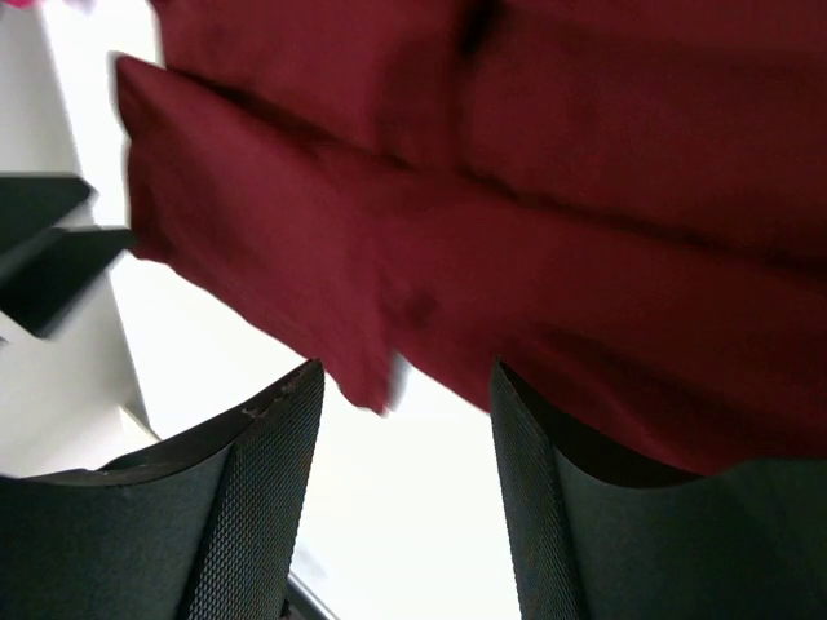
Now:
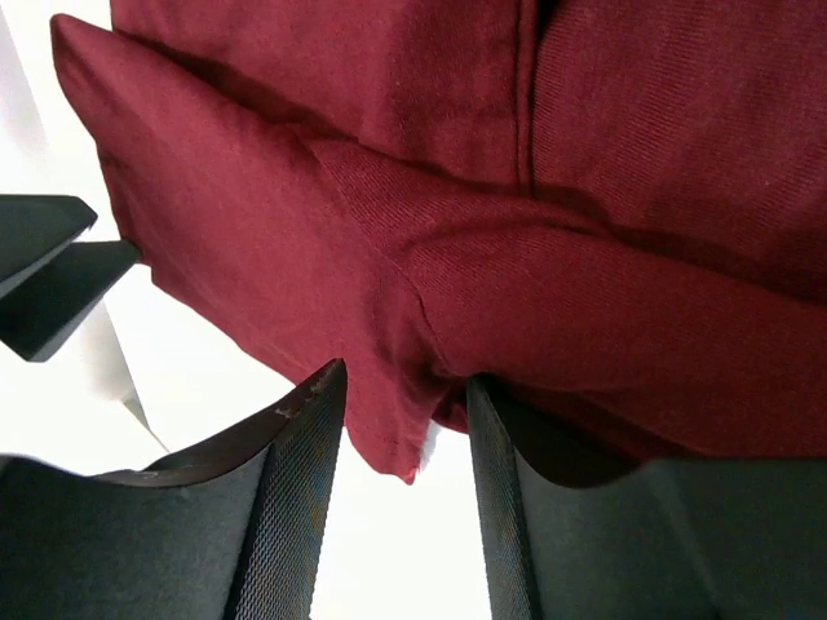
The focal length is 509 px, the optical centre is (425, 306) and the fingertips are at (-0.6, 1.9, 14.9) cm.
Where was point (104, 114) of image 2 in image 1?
[148, 130]
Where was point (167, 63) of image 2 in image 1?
[206, 91]
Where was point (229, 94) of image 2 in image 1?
[253, 113]
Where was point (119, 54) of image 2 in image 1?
[168, 85]
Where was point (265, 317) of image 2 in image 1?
[271, 288]
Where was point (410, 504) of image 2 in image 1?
[386, 435]
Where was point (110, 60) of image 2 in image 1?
[160, 89]
